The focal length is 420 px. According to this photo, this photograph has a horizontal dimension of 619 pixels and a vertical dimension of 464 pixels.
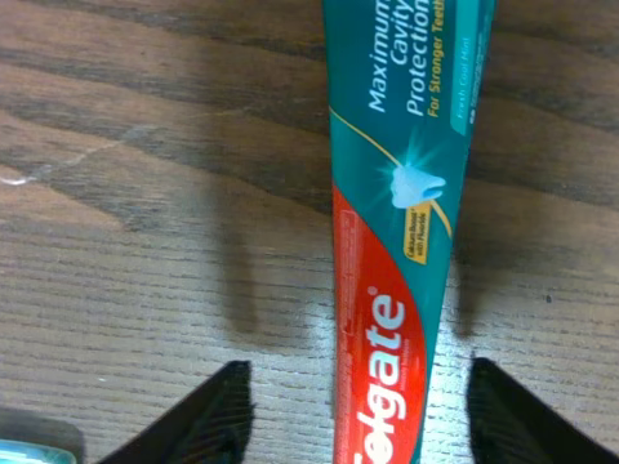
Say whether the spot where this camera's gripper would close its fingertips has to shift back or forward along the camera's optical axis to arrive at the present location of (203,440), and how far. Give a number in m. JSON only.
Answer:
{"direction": "back", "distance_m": 0.025}

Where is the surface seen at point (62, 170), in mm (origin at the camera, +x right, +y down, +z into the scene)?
(-56, -14, 101)

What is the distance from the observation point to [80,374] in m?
0.121

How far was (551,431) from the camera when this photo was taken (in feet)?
0.191

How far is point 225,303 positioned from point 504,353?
7.2cm

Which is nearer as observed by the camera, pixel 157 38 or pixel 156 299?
pixel 157 38

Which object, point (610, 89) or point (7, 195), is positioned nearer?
point (610, 89)

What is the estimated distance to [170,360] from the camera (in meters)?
0.116

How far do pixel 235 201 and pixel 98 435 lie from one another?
85 millimetres

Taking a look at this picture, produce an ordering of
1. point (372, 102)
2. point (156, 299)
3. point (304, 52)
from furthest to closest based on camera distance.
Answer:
1. point (156, 299)
2. point (304, 52)
3. point (372, 102)

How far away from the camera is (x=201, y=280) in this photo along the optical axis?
0.106 m

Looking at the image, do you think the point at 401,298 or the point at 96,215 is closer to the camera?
the point at 401,298

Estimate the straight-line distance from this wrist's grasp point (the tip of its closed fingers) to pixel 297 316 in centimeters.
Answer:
2.1

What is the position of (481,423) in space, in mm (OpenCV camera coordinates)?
(35, 39, 82)

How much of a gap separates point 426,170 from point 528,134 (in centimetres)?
3.7

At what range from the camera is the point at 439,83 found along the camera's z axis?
6.1cm

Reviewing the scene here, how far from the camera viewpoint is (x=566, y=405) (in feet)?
0.346

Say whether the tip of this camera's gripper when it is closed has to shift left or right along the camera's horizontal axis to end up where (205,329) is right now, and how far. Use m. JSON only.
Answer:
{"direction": "left", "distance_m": 0.035}

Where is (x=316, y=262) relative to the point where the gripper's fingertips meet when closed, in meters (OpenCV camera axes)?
(-0.007, -0.027, 0.006)

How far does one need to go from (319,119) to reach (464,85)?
0.035 meters

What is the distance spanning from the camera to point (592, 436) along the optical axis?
10.8 cm

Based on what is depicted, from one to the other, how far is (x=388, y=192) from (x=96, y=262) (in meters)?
0.079

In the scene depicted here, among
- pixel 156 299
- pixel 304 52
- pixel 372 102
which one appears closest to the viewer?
pixel 372 102

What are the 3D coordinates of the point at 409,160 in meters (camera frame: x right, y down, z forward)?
(0.015, -0.011, 0.063)

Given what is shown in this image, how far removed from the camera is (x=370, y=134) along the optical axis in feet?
0.210

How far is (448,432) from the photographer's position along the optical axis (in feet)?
0.370

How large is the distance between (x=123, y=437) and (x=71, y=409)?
1.7 cm
